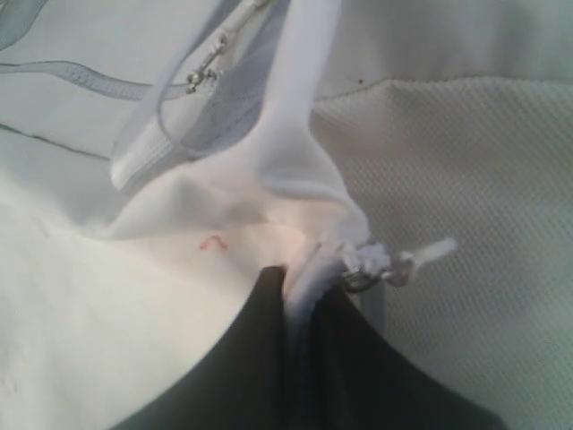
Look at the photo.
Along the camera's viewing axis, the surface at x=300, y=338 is 100 millimetres out.
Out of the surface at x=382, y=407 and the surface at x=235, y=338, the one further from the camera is the surface at x=235, y=338.
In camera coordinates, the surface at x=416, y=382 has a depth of 67 millimetres.
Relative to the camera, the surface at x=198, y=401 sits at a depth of 64 millimetres.
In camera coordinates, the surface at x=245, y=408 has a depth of 61 millimetres.
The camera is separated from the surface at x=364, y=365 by 73 millimetres.
